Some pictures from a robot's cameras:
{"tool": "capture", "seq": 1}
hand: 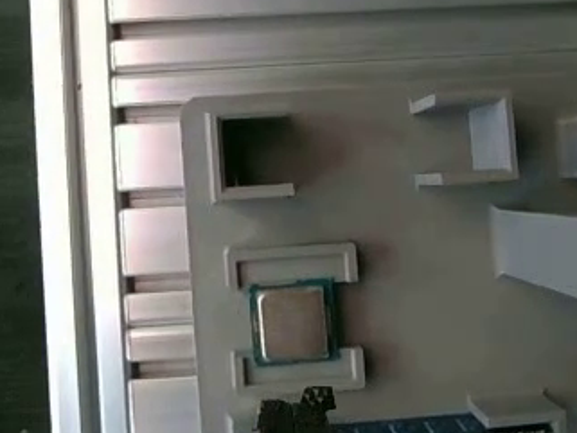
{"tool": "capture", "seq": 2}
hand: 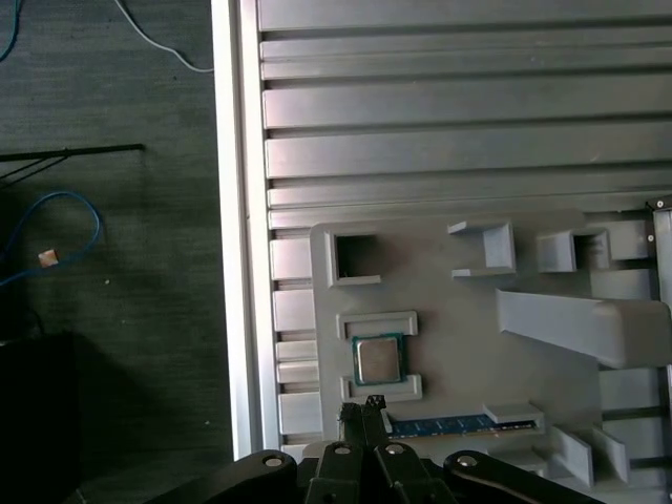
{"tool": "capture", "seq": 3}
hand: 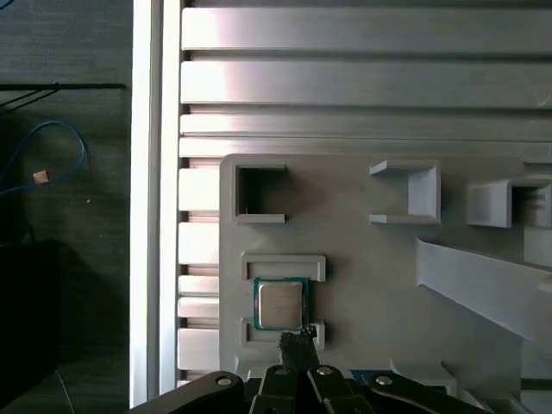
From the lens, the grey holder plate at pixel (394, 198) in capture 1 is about 0.34 m away.
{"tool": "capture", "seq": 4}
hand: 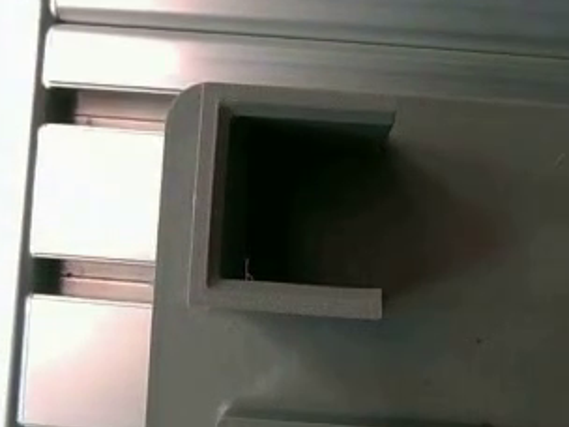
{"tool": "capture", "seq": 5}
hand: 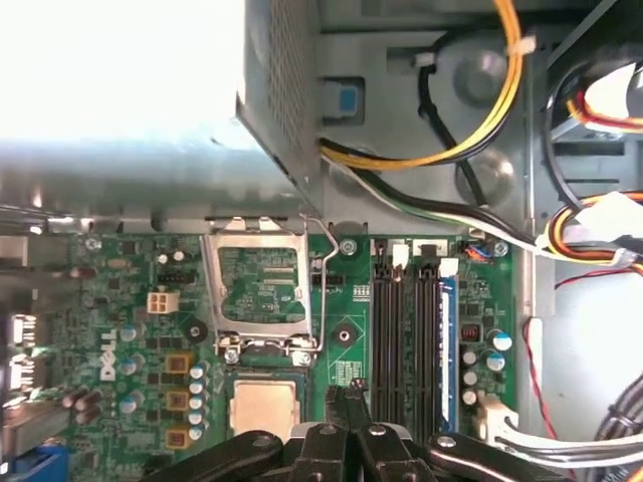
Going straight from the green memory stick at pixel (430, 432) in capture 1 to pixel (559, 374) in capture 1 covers 0.07 m.
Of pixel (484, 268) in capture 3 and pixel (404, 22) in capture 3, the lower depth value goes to pixel (484, 268) in capture 3.
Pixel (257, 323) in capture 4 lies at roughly 0.16 m from the camera.
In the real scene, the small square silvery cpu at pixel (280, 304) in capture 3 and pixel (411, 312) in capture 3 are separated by 0.10 m, point to point.
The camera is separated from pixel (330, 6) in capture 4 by 0.18 m.
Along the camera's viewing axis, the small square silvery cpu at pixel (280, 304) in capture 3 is 0.23 m out.
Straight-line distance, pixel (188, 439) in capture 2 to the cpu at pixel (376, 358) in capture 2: 1.05 m.
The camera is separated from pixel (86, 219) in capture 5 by 0.22 m.
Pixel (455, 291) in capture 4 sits 0.16 m from the camera.
